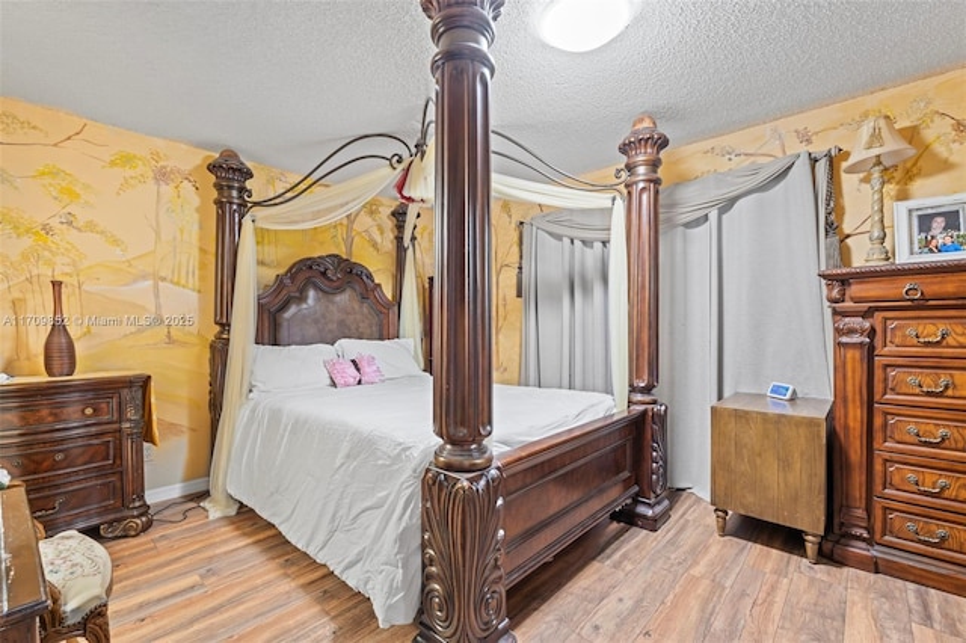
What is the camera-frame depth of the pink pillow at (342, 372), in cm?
320.5
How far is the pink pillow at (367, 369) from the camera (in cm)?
337.1
